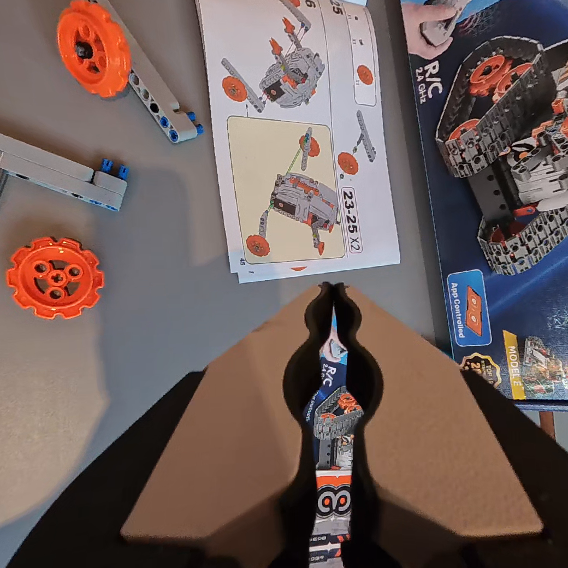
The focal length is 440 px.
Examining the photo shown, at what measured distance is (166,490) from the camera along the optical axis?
7.1 cm

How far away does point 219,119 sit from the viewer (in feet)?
0.915

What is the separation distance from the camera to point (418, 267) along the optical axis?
0.330 meters

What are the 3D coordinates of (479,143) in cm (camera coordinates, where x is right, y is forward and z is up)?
(13.0, 28.2, 9.0)

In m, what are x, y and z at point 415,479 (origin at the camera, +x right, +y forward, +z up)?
(0.022, 0.067, -0.032)

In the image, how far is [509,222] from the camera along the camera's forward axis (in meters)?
0.271

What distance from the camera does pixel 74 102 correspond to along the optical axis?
0.839ft

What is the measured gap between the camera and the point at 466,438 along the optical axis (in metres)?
0.073

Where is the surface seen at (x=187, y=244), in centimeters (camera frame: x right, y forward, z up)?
(-5.2, 26.8, 2.0)

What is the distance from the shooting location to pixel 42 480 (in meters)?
0.229

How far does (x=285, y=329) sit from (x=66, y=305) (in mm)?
160

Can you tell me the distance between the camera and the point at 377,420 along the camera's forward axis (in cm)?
7.9

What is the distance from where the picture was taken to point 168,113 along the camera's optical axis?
258 millimetres
